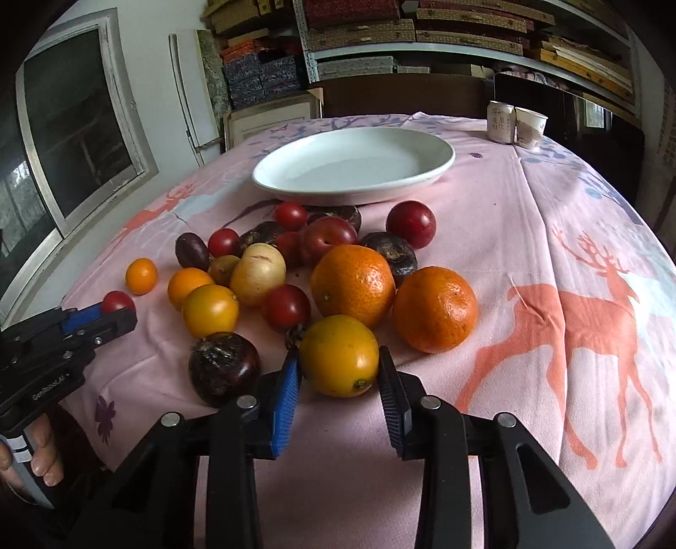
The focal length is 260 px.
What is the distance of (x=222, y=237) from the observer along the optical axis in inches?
8.35

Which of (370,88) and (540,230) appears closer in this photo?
(540,230)

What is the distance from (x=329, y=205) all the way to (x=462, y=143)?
1.107 feet

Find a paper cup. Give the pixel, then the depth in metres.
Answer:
(530,127), 0.337 metres

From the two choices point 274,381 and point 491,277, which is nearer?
point 274,381

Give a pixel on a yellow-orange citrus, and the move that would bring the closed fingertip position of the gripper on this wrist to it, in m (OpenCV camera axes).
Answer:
(339, 355), offset (-0.001, -0.009, -0.024)

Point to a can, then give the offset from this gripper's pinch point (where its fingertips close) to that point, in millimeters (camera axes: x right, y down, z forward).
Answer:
[500,122], offset (326, -372, 244)

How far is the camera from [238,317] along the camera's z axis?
158 mm

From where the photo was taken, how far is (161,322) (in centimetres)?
17.3

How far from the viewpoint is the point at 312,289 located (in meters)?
0.143

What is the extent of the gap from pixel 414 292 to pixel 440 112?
4.192 ft

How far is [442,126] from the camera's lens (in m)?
0.492

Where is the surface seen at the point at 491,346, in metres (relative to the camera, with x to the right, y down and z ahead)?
(0.084, 0.032, 0.124)

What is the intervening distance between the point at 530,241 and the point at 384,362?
7.23 inches

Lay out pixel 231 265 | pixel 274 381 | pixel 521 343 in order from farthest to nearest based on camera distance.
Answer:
pixel 231 265
pixel 521 343
pixel 274 381

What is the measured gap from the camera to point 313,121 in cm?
64.8

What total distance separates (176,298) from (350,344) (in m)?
0.135

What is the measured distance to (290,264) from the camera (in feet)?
0.615

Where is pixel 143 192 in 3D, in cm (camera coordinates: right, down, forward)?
(-99.9, -48.3, 97.4)

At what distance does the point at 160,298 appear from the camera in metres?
0.199
